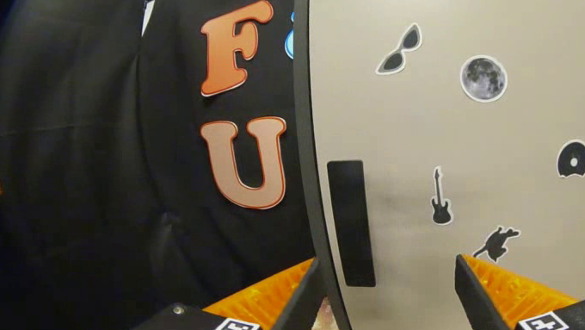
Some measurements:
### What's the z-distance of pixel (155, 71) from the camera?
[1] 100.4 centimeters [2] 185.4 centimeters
1

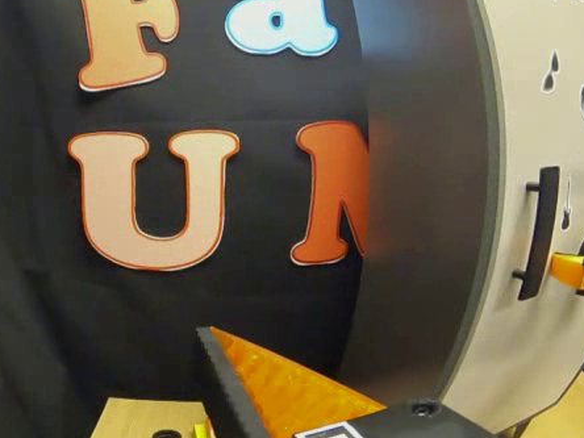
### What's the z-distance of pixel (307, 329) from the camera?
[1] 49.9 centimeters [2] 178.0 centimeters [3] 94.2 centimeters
3

